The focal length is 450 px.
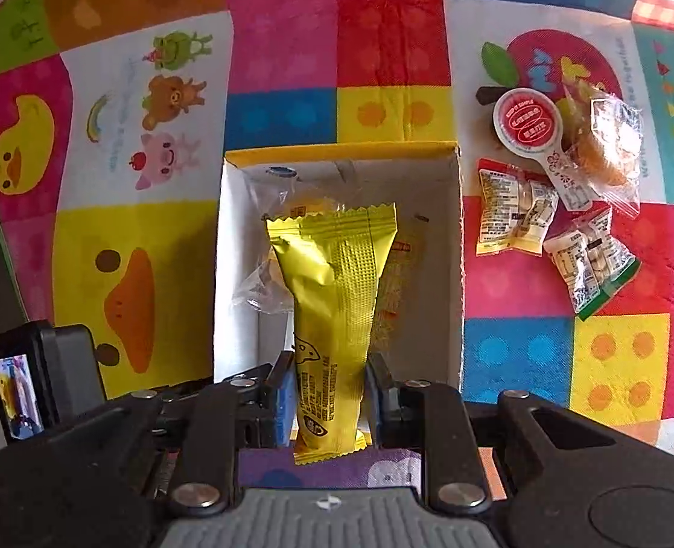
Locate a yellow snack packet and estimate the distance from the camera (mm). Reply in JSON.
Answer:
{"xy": [335, 283], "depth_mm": 122}

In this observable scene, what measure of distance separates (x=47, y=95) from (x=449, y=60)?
17.51 inches

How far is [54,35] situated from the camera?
363mm

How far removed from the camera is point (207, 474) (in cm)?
6.2

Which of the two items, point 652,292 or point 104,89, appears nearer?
point 652,292

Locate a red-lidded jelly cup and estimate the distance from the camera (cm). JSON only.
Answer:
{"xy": [528, 124], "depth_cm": 33.2}

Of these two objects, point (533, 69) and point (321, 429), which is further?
point (533, 69)

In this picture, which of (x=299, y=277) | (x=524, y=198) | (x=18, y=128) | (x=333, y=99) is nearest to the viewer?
(x=299, y=277)

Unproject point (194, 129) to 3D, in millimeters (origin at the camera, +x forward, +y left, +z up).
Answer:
(387, 131, 133)

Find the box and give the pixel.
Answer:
[340,149]

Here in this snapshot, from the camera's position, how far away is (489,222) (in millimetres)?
329

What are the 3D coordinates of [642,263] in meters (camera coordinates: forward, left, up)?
(0.329, -0.268, 0.007)

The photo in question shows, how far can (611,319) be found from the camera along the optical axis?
13.09 inches

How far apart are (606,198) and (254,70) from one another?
0.325 metres

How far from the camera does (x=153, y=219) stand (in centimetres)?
38.9

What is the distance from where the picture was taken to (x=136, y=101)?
1.311ft

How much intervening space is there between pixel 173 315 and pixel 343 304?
0.969ft

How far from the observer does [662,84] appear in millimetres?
329

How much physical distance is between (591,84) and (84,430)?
0.438 m

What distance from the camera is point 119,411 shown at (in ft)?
0.271

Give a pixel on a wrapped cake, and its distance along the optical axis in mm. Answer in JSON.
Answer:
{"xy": [606, 144], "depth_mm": 295}
